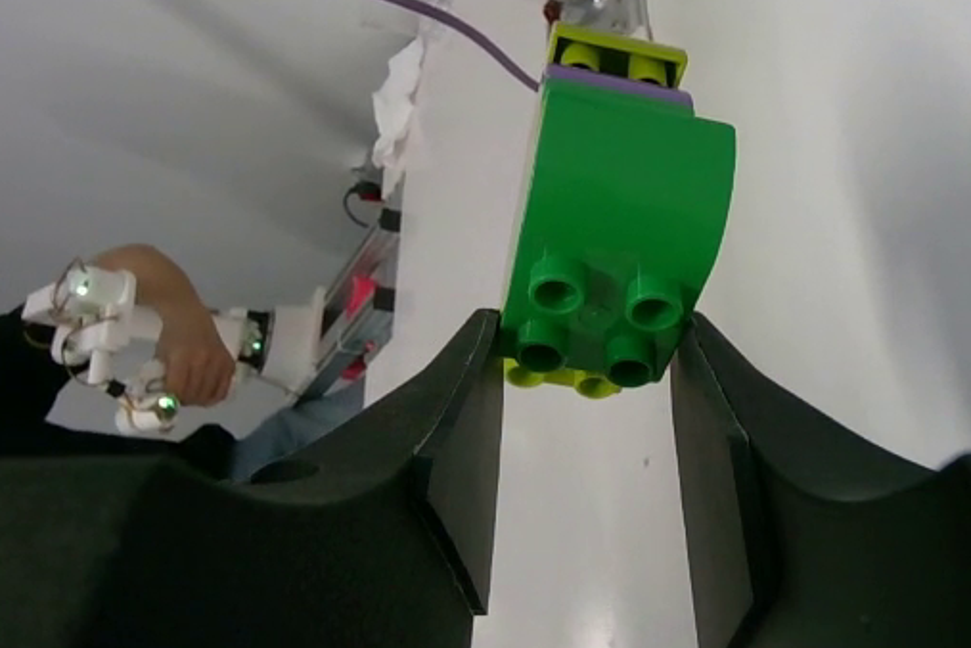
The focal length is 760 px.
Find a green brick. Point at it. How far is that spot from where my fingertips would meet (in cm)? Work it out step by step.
Where the fingertips would meet: pixel (587, 335), depth: about 14.9 cm
Green brick: pixel (619, 236), depth: about 11.9 cm
Ahead = object depth - fingertip depth = 11.9 - 14.9 = -3.0 cm
Right of the fingertips: about 0.6 cm
Down from the fingertips: about -2.0 cm
Total distance = sqrt(ahead^2 + right^2 + down^2) = sqrt((-3.0)^2 + 0.6^2 + (-2.0)^2) = 3.7 cm
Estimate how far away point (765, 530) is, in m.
0.072
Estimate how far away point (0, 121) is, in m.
1.254
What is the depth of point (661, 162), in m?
0.118
